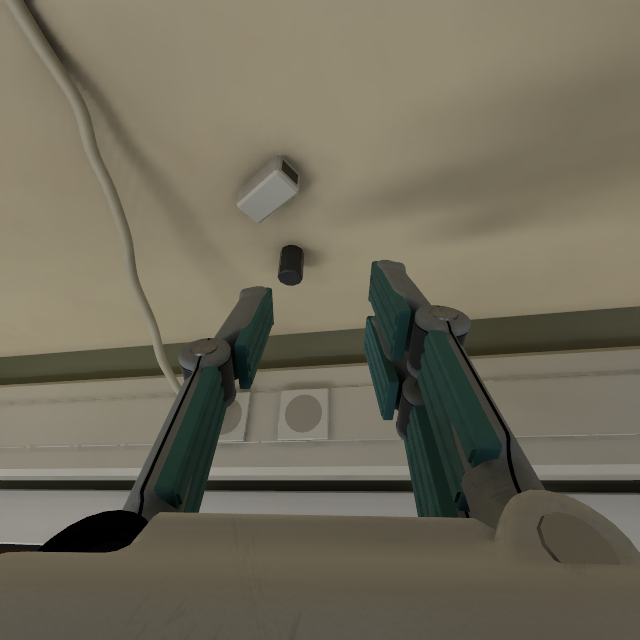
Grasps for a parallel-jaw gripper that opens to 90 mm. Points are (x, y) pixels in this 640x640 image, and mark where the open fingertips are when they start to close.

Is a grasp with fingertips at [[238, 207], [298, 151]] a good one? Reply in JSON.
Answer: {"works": true}

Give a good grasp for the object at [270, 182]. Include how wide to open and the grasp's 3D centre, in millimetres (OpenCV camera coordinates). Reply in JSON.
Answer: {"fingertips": [[241, 159], [293, 207]], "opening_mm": 41, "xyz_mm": [-30, -80, 191]}

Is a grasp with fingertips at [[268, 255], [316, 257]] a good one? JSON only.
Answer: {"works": true}

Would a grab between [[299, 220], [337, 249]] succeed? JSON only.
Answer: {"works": false, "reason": "misses"}

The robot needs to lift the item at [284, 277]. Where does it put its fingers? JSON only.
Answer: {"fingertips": [[266, 254], [318, 260]]}

